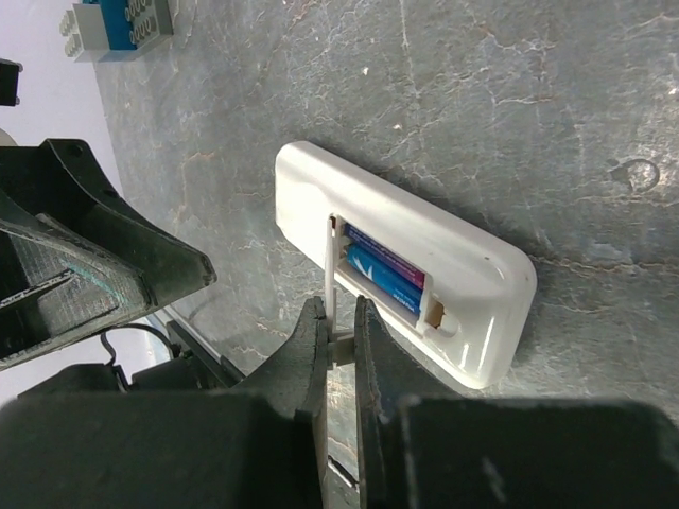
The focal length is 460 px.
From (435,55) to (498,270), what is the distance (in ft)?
0.235

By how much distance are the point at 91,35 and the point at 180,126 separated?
0.093 m

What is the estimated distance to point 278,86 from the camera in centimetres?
22.5

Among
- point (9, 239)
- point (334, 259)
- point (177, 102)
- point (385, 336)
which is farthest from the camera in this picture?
point (177, 102)

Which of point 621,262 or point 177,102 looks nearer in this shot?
point 621,262

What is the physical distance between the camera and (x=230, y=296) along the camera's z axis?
1.179 feet

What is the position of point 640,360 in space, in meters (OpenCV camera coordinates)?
(0.078, 0.027, 0.116)

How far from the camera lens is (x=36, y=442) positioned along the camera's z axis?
0.032 m

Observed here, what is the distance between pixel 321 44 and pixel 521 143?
0.332ft

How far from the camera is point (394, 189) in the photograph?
0.164 metres

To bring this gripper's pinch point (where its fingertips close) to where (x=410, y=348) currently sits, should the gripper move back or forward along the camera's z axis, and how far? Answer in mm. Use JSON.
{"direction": "forward", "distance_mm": 32}

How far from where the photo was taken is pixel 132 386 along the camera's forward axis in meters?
0.427

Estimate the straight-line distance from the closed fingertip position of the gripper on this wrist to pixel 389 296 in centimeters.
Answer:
2.1

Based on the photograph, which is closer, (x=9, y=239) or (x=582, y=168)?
(x=582, y=168)

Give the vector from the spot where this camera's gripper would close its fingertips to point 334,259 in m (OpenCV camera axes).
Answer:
(-0.003, -0.016, 0.020)

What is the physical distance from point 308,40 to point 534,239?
0.423 feet

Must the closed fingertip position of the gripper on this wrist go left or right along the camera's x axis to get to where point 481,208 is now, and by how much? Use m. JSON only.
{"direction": "right", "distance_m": 0.043}

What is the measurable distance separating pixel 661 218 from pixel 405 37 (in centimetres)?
9.6

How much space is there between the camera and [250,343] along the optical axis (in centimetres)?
35.0

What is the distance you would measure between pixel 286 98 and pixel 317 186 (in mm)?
65

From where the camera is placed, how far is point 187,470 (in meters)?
0.030

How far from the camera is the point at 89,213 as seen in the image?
0.224 meters

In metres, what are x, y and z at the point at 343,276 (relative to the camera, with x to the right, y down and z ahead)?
(0.002, 0.008, 0.178)

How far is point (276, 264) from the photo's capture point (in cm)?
27.7

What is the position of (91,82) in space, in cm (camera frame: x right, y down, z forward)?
(-32.5, -22.6, 60.4)

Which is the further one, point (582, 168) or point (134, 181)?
point (134, 181)

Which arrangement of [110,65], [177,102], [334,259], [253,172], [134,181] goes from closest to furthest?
[334,259] < [253,172] < [177,102] < [110,65] < [134,181]
